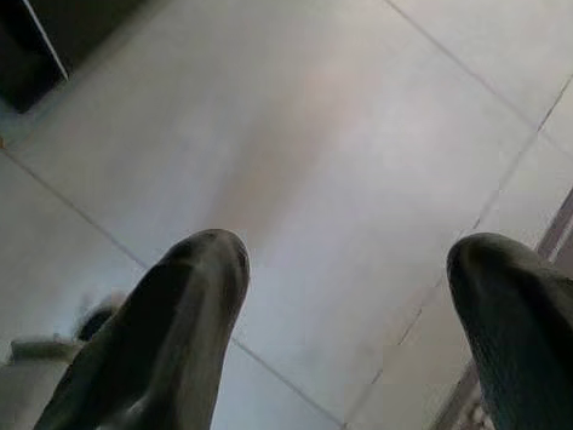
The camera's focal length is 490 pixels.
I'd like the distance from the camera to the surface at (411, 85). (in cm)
Around 77.3 centimeters.
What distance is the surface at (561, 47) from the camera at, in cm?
Approximately 84.8 centimeters.
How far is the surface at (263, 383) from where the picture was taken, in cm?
Estimated at 66.0 centimeters.
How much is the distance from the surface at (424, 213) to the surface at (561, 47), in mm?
About 427 millimeters apart.
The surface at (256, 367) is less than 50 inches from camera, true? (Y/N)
Y.
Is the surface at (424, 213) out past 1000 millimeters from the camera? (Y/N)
N.
